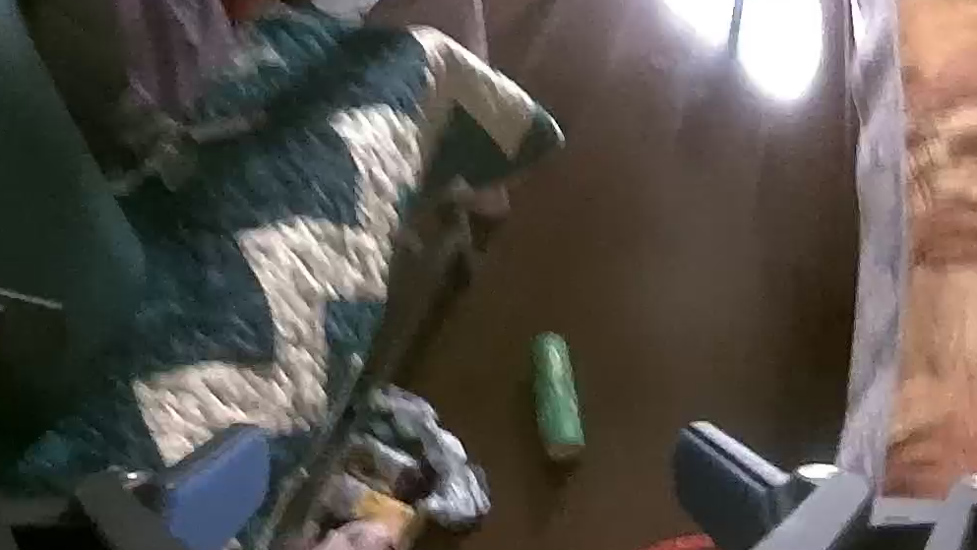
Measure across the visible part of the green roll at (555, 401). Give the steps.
Physical span ≈ 16.1 cm
Opposite edges: (543, 332), (567, 469)
Apparent span = √((567 - 543)² + (469 - 332)²) = 139 px
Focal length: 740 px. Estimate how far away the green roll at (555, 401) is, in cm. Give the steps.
Distance = focal length · physical span / apparent span = 740 · 16.1 / 139 = 85.7 cm
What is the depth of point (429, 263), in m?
0.864
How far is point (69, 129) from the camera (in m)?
0.426
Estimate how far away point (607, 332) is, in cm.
89.8
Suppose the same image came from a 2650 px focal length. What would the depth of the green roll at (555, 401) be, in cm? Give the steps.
Distance = focal length · physical span / apparent span = 2650 · 16.1 / 139 = 306.9 cm
